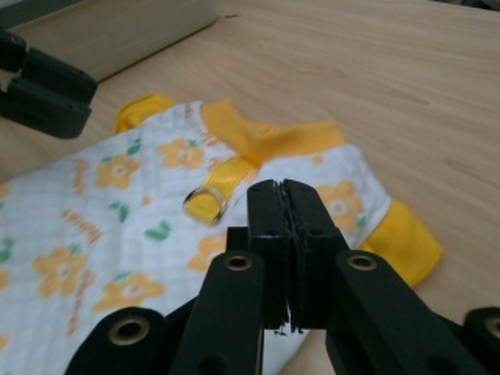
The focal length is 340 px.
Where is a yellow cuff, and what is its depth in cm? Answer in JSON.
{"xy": [400, 241], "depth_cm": 16.7}
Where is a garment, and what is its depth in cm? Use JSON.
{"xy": [88, 246], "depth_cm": 18.9}
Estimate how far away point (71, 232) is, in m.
0.195
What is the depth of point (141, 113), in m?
0.271
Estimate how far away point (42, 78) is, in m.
0.205
